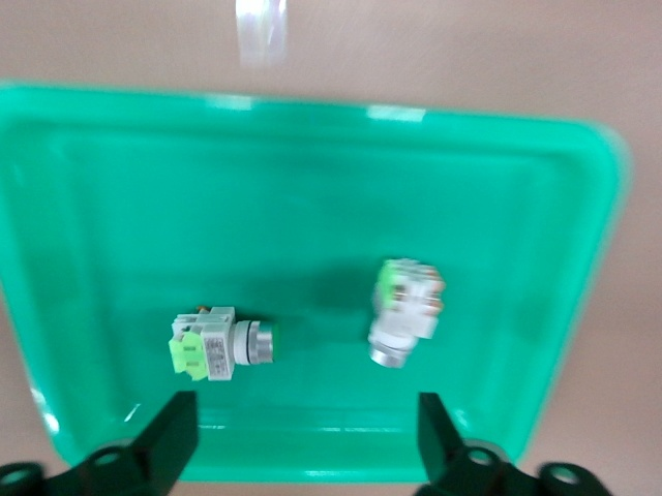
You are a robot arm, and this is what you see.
Compute the depth of the spot at pixel (606, 385) in camera coordinates. I need it in millimeters. Answer: Around 318mm
The spot at pixel (617, 196) is how far from the camera in millimeters? Answer: Around 218mm
What's the range from the camera to the spot at pixel (192, 30) in millimeters? Answer: Around 200mm
